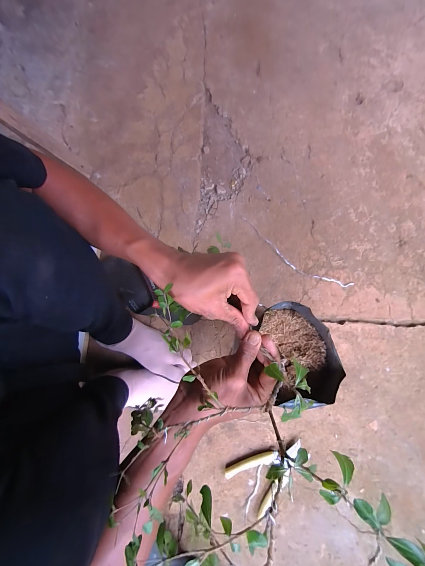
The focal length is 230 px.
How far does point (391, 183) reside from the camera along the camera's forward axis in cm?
63.1

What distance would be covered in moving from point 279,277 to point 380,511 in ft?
1.432

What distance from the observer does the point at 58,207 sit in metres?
0.250

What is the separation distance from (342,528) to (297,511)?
8.7 centimetres

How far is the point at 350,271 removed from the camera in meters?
0.570

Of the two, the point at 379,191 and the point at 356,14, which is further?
the point at 356,14

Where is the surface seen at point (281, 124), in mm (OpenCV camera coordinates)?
(199, -457, 664)

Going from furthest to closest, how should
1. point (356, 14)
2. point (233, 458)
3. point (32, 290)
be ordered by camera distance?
1. point (356, 14)
2. point (233, 458)
3. point (32, 290)

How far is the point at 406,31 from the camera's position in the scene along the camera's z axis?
0.763 metres

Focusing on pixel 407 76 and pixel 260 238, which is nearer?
pixel 260 238

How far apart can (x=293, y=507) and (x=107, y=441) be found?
433mm

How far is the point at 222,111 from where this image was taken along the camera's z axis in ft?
2.230

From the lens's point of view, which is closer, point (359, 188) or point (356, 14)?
point (359, 188)

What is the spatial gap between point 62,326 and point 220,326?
32.8cm

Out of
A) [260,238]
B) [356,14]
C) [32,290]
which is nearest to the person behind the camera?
[32,290]

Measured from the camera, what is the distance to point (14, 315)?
20.3 centimetres

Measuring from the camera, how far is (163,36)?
29.75 inches

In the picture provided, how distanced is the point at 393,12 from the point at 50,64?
116.4 centimetres

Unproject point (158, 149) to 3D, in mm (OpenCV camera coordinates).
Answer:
(-152, -374, 644)

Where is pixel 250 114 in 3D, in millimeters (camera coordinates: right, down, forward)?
(110, -492, 674)

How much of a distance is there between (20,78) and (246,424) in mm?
1170

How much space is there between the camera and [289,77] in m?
0.692

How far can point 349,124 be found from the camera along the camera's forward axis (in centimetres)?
67.8
